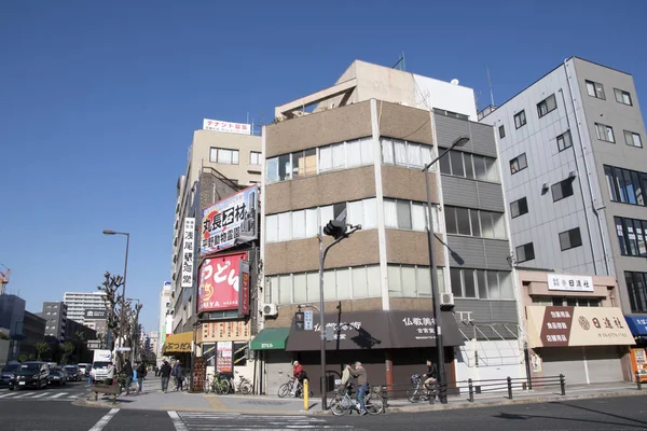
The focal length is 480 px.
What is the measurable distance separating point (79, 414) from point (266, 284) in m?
11.8

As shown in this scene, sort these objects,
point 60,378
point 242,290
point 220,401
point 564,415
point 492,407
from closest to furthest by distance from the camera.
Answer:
1. point 564,415
2. point 492,407
3. point 220,401
4. point 242,290
5. point 60,378

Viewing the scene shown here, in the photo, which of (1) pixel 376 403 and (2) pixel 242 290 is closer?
(1) pixel 376 403

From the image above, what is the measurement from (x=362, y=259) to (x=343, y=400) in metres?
8.95

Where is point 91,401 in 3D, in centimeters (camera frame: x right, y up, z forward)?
(-1089, -872, 2256)

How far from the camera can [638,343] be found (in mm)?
31797

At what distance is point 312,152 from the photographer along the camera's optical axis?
2833cm

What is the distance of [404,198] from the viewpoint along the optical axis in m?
26.5

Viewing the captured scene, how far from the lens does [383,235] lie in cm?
2508

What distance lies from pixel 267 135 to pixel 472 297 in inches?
608

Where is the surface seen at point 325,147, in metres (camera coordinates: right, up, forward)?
(0.09, 3.99, 28.05)

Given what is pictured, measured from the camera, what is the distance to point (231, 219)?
104 ft

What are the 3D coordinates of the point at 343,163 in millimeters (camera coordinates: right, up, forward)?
(1134, 2973, 27375)

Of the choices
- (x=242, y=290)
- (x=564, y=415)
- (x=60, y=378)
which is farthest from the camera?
(x=60, y=378)

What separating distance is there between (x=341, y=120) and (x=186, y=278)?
17.8m

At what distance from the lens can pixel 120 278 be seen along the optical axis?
4338cm

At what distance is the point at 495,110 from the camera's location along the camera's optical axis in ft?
145

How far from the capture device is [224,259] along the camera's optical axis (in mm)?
30531

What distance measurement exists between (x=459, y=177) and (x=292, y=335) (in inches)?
535

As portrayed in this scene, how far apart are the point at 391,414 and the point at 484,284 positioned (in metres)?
12.6

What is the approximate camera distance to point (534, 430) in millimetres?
12328

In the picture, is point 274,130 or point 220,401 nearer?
point 220,401

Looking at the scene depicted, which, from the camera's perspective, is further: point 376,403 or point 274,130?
point 274,130
